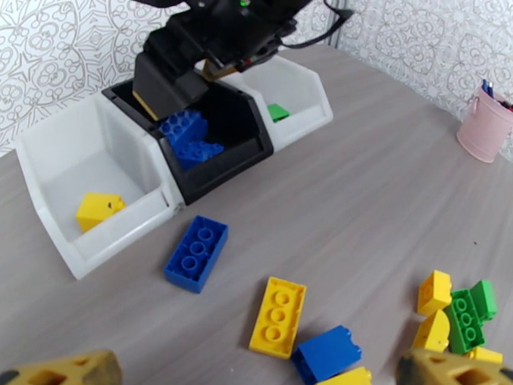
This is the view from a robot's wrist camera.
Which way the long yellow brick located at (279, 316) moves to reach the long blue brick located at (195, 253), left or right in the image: left.
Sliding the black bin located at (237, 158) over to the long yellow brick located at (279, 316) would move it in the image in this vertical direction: down.
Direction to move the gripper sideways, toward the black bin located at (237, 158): left.
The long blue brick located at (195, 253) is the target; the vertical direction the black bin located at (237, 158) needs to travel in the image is down.
